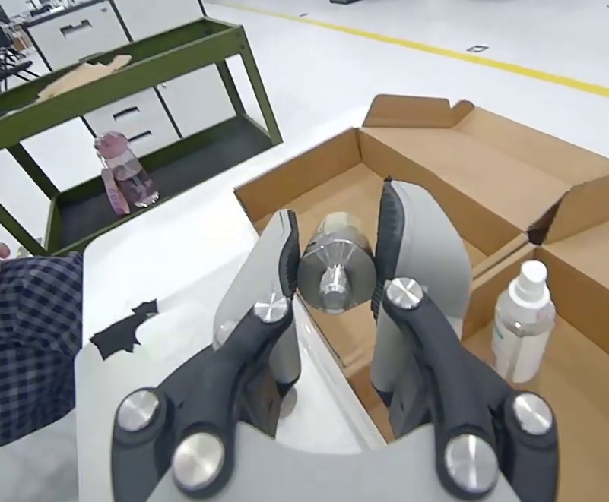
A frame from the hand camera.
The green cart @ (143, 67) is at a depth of 77 cm.
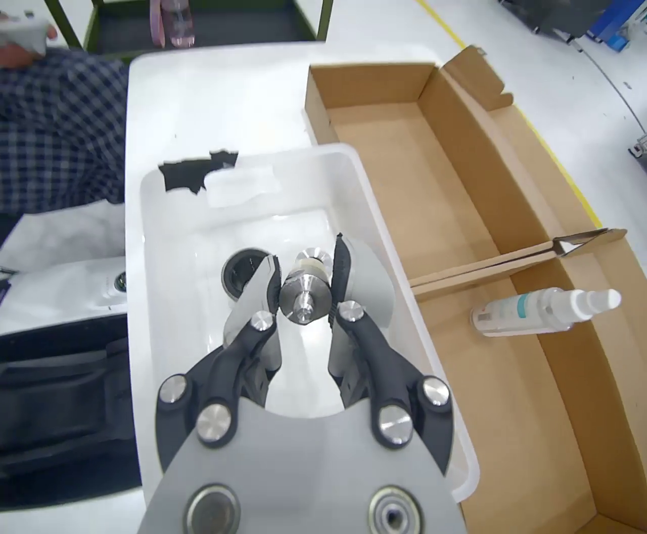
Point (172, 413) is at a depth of 6 cm.
